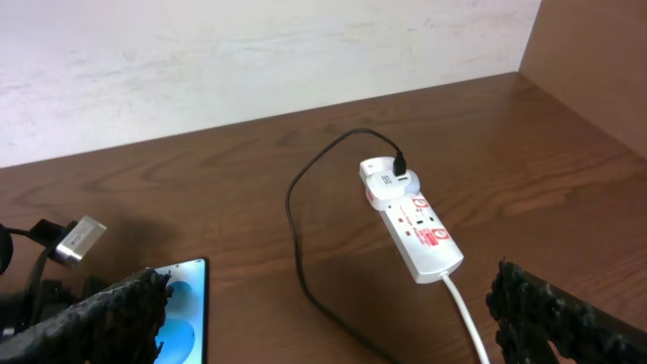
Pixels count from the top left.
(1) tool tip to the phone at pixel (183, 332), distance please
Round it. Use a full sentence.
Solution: The distance from the fingertips to the phone at pixel (183, 332) is 34 centimetres.
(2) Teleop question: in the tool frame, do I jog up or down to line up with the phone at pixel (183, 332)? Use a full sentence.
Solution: To aim directly at the phone at pixel (183, 332), the end effector must shift, in its own frame, down.
